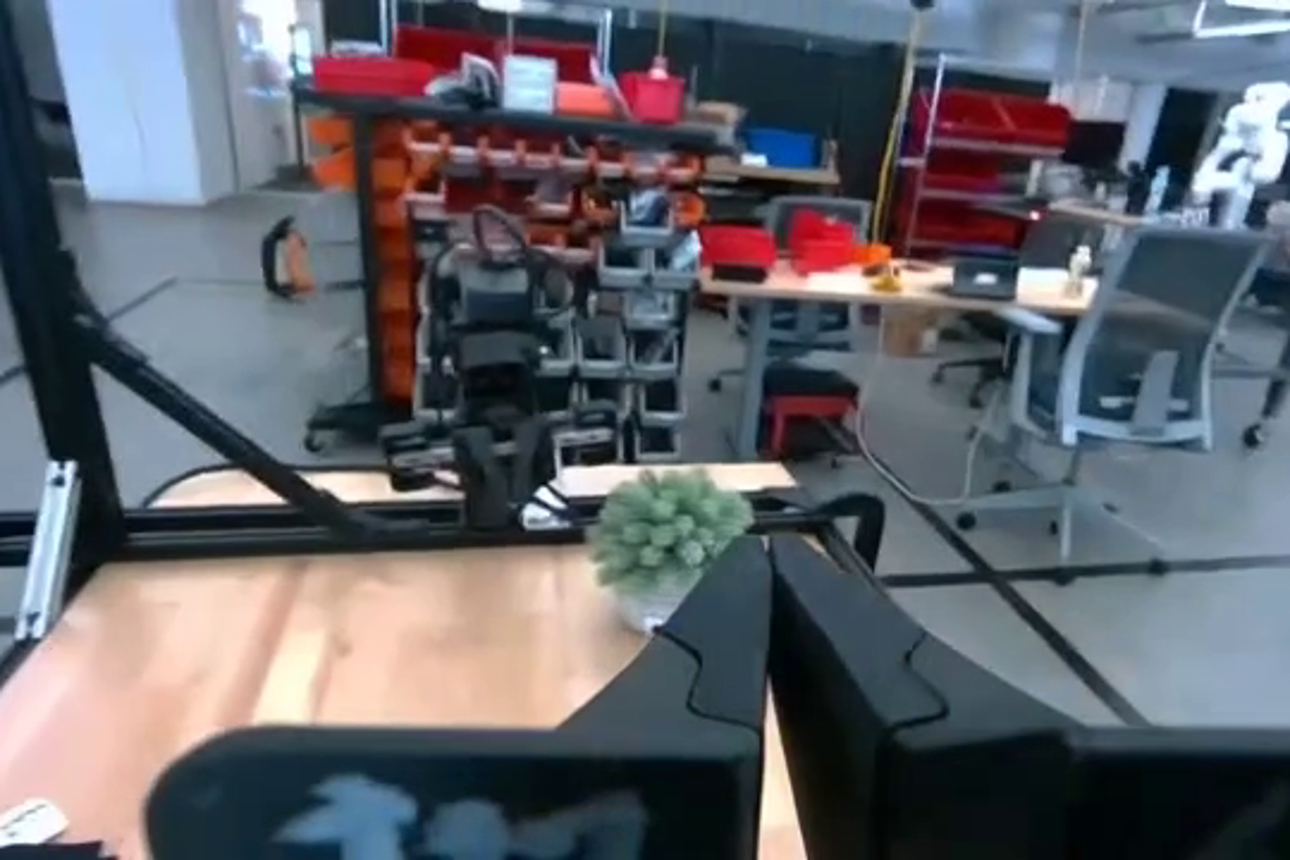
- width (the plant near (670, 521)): 13.1 centimetres.
